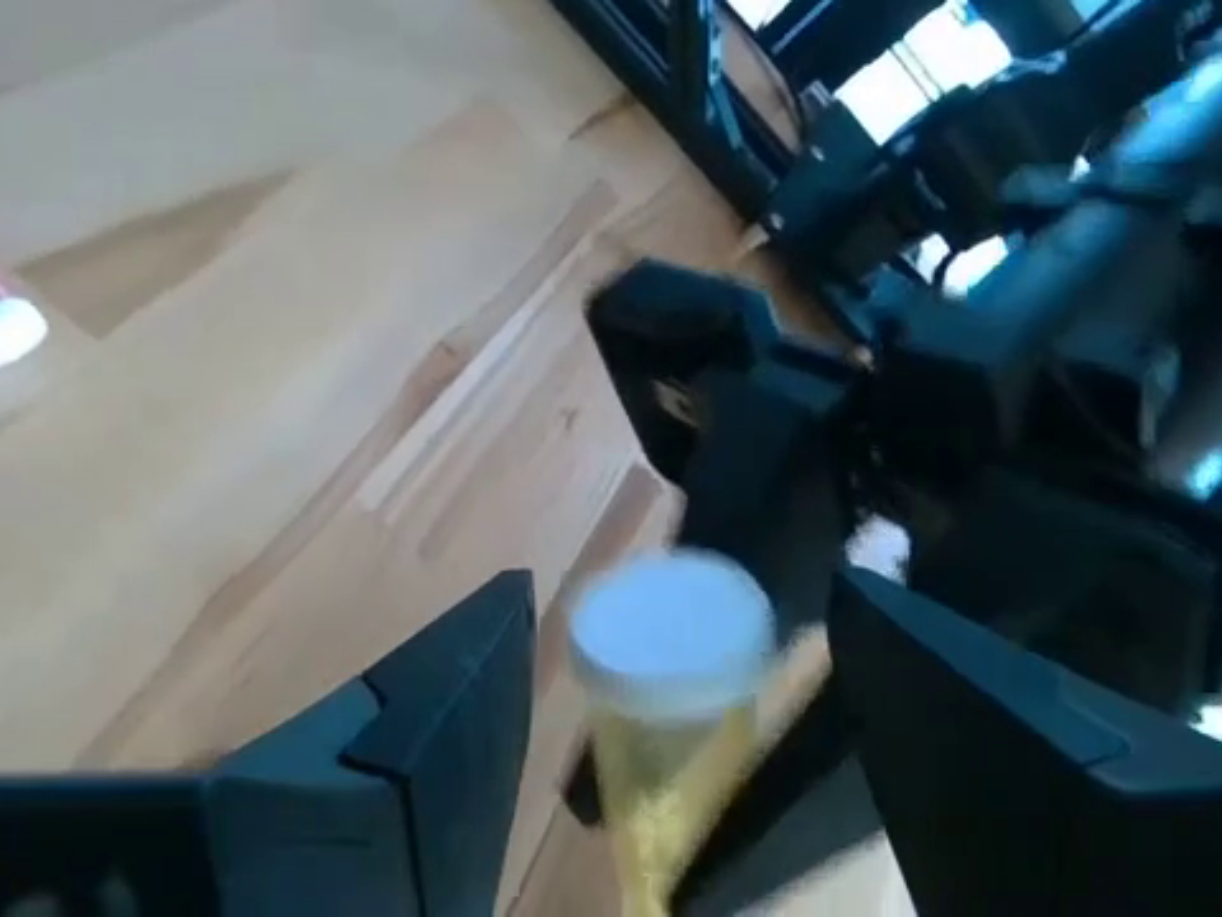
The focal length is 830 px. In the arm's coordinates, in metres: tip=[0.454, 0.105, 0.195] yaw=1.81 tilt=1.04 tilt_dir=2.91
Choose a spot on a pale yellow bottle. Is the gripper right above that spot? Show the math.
Pale yellow bottle: pixel (670, 638)
Going straight down, the gripper lands at: (697, 600)
Gap right in the image: about -0.004 m
Gap up in the image: about -0.005 m
Image right, in the arm's axes = (cos(yaw), sin(yaw)) = (cos(1.81), sin(1.81)) = (-0.237, 0.972)
Image up, in the arm's axes = (-sin(yaw), cos(yaw)) = (-0.972, -0.237)
Move = gap right * image right + gap up * image up = -0.004 * (-0.237, 0.972) + (-0.005) * (-0.972, -0.237) = (0.006, -0.003) m
Goal = tip + move = (0.454, 0.105) + (0.006, -0.003) = (0.460, 0.102) m
Distance to move = sqrt(0.006^2 + (-0.003)^2) = 0.007 m
Lined up (within 0.02 m)? 0.007 < 0.02, so yes
